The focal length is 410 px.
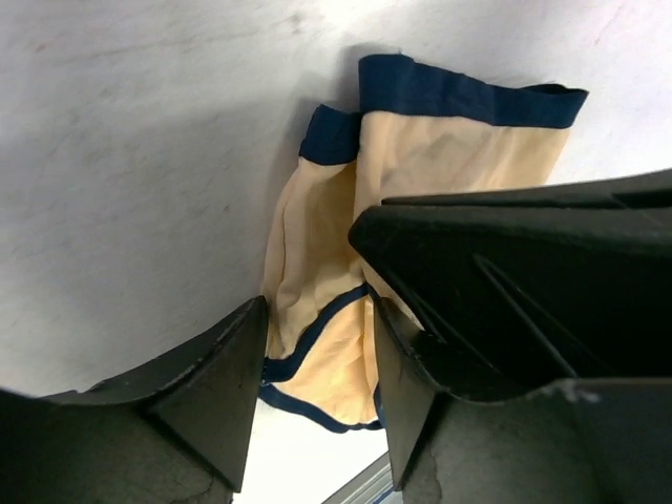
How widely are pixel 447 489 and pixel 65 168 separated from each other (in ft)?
0.328

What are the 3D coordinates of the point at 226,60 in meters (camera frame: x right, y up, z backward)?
(-0.026, 0.048, -0.100)

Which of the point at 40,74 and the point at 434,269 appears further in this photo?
the point at 434,269

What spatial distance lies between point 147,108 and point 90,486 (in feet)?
0.257

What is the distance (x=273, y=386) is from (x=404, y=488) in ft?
0.316

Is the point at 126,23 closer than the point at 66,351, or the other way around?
the point at 126,23

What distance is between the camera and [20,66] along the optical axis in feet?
0.256

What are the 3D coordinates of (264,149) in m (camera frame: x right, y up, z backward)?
(-0.020, 0.031, -0.120)

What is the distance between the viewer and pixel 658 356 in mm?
77

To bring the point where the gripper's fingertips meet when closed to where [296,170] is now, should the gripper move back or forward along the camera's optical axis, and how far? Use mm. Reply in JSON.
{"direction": "back", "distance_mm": 19}

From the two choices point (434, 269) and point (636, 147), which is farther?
point (636, 147)

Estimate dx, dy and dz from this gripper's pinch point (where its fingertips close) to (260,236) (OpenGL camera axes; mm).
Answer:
(-19, 24, 13)

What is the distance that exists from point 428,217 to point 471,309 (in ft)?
0.082

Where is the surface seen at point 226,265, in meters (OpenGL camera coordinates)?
(-0.035, -0.003, -0.133)

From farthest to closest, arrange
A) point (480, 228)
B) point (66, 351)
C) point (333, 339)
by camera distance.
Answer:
point (333, 339) → point (66, 351) → point (480, 228)

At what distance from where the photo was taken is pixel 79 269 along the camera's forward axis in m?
0.105

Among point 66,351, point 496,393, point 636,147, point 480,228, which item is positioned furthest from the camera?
point 636,147

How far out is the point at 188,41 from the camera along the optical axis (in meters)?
0.093

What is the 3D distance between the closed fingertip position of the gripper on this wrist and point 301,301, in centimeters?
0.7

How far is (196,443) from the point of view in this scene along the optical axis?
0.256ft

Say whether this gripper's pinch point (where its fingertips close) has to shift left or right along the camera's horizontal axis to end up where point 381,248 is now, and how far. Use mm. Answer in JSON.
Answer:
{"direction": "right", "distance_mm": 18}

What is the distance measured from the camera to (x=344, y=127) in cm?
12.6

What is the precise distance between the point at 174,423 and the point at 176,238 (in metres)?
0.063

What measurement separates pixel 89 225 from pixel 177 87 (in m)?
0.040

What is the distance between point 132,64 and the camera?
0.292 ft

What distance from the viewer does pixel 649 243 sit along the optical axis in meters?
0.070

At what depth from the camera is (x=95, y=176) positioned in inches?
3.78
